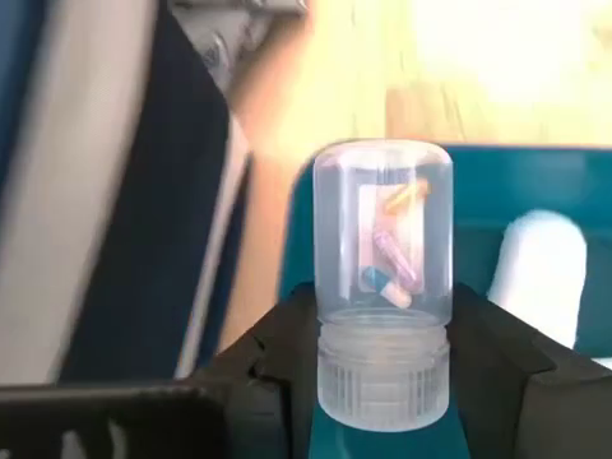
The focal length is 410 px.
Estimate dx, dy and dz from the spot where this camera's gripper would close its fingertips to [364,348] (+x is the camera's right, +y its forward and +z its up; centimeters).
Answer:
(-0.6, -2.1, -0.5)

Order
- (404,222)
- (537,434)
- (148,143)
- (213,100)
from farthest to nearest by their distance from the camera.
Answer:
(213,100) > (148,143) > (404,222) > (537,434)

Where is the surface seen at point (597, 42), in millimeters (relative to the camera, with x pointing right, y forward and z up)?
(125, 167, 80)

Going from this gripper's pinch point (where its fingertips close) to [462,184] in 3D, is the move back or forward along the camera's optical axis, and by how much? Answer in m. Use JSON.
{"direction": "forward", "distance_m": 0.034}

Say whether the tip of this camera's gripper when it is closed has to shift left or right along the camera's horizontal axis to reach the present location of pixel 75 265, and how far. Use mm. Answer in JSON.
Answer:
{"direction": "left", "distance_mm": 76}

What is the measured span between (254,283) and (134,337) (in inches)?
2.85

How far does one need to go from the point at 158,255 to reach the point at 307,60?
13.3 cm

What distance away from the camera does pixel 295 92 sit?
216mm

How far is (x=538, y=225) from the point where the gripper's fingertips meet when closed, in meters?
0.071

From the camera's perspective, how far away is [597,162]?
115 millimetres

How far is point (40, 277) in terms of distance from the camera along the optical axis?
97mm

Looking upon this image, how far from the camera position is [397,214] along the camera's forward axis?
8.7 centimetres

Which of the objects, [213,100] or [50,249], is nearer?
[50,249]

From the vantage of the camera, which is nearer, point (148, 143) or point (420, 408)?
point (420, 408)

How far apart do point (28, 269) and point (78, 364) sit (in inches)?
1.32

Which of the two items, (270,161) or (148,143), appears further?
(270,161)

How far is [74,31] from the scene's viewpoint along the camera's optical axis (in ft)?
0.322

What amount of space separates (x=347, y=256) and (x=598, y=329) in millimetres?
113

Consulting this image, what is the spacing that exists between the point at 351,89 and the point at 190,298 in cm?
12.4

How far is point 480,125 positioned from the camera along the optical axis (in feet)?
0.582

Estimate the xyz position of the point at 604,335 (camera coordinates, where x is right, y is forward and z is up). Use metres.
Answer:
(0.107, 0.139, -0.038)

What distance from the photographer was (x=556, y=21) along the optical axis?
0.175 m

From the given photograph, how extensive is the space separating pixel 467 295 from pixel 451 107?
0.118 meters

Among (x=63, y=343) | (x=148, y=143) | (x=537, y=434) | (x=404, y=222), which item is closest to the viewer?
(x=537, y=434)

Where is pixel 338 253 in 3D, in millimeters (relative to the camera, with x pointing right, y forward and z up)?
(7, 91, -5)

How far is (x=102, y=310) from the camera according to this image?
0.119 m

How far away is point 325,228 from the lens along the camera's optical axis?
3.67 inches
